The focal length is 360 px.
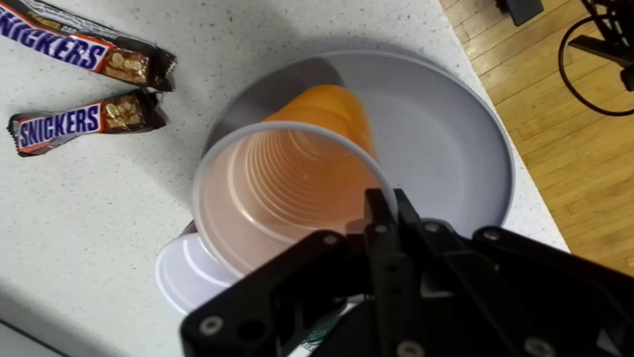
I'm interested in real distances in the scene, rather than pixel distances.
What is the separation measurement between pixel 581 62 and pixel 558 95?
0.111 meters

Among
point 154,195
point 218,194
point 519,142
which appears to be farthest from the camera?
point 519,142

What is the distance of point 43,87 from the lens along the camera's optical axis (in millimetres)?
290

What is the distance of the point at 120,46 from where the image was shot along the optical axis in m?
0.246

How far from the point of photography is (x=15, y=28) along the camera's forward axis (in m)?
0.232

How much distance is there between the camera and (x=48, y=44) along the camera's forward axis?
23.8 cm

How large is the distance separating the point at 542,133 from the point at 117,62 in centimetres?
131.3

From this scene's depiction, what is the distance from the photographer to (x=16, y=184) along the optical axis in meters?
0.346

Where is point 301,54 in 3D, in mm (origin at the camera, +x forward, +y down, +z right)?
(262, -87, -14)

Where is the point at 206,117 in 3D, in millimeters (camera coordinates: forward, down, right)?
(295, -46, -93)

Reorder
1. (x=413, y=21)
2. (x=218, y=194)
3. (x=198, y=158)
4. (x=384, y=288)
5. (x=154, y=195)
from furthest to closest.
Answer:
(x=154, y=195) → (x=198, y=158) → (x=413, y=21) → (x=218, y=194) → (x=384, y=288)

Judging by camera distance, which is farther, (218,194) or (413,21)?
(413,21)

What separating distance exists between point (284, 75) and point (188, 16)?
78 mm

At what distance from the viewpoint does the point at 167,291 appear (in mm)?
228

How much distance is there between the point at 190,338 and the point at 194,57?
23.3 cm

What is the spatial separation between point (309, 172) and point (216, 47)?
0.120 m

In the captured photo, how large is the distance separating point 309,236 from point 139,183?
27.0 cm

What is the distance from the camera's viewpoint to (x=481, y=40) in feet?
3.506

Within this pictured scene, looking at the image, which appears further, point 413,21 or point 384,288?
point 413,21

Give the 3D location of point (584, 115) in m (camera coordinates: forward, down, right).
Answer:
(1.170, -0.191, 0.853)

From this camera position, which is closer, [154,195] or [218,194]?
[218,194]

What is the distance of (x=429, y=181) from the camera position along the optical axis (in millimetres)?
310

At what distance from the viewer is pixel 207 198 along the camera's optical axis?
17.4cm
